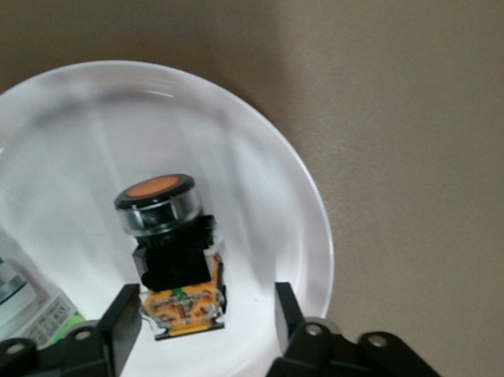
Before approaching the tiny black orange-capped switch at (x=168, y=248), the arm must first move 14 mm to the left and 32 mm up.
